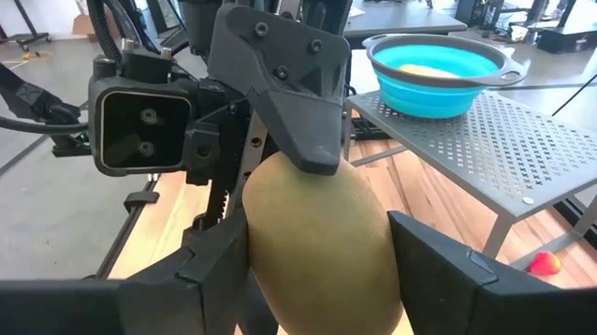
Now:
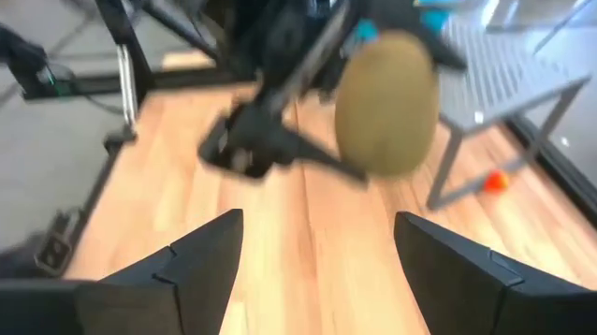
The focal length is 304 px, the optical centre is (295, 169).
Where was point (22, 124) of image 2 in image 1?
[49, 169]
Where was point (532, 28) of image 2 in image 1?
[548, 88]
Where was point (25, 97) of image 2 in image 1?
[57, 154]
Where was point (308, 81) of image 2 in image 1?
moved
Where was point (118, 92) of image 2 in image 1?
hidden
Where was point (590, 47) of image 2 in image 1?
out of view
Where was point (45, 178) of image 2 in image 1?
[62, 223]
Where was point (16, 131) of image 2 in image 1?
[42, 176]
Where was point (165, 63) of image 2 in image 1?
hidden
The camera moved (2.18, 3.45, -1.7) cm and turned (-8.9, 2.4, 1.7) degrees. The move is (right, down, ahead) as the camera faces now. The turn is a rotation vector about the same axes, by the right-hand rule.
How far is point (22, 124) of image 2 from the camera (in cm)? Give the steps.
In image 1: (49, 169)
Lens distortion: small
Without the rotation = (49, 169) rotated by (8.9, -2.4, -1.7) degrees = (24, 128)
Parallax in y = 128 - 124 = 4 px, too small to triangulate
Estimated depth ~ 209.6 cm
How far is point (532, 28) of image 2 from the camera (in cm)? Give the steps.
In image 1: (548, 88)
Lens distortion: small
Without the rotation = (548, 88) rotated by (8.9, -2.4, -1.7) degrees = (537, 31)
Parallax in x = 537 - 532 = 5 px, too small to triangulate
Estimated depth ~ 278.1 cm
